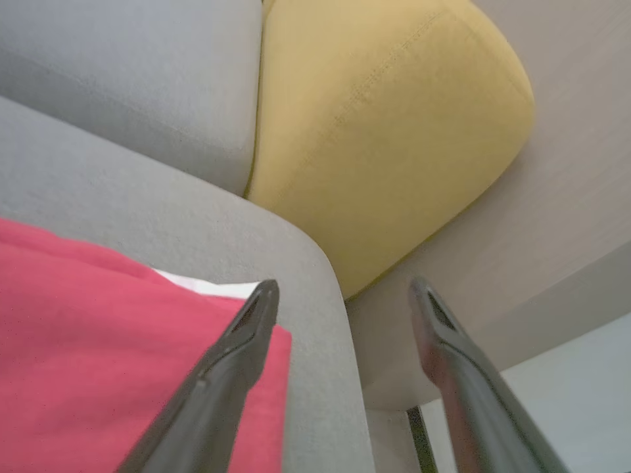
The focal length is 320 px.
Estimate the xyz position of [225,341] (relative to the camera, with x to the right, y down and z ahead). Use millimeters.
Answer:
(-23, 27, 82)

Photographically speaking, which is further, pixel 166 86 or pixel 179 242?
pixel 166 86

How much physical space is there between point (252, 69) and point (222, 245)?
0.556 meters

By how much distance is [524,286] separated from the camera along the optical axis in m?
0.447

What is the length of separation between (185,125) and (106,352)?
394 millimetres

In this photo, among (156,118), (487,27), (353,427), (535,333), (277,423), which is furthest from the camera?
(535,333)

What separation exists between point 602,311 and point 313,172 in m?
0.532

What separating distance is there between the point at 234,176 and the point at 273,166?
0.217ft

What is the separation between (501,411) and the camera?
56 mm

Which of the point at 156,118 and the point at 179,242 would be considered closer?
the point at 179,242

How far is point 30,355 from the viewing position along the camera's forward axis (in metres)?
0.136

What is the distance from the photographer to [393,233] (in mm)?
558

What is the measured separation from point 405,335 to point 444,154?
0.326 meters

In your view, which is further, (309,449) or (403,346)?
(403,346)

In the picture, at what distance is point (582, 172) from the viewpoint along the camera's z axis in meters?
0.434

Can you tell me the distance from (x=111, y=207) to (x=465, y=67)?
40.5 cm

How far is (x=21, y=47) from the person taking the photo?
0.385 metres

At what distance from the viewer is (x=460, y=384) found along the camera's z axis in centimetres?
6.5

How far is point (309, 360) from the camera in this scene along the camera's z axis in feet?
0.984

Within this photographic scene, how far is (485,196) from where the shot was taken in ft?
1.798

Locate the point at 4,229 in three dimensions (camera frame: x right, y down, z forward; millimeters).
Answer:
(-151, -3, 163)

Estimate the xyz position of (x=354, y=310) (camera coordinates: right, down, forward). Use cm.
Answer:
(9.0, 16.8, 72.0)

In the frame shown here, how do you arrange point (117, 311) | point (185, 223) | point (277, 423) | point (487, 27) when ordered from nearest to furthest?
1. point (117, 311)
2. point (277, 423)
3. point (185, 223)
4. point (487, 27)
